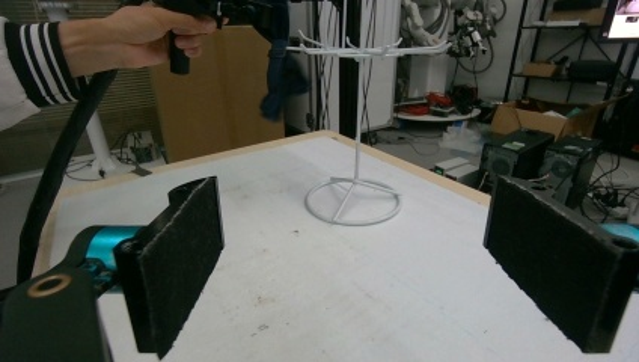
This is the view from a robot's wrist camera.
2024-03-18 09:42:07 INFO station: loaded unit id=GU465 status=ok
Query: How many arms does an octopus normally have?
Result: Eight arms
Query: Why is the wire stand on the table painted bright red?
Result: The wire stand isn't red; it is white or light grey.
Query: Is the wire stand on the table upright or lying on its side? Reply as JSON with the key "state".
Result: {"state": "upright"}
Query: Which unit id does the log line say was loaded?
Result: The log line says unit GU465 was loaded.
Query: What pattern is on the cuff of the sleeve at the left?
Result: Black and white stripes
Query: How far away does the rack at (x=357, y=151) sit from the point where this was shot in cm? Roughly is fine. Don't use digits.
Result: forty-six centimetres
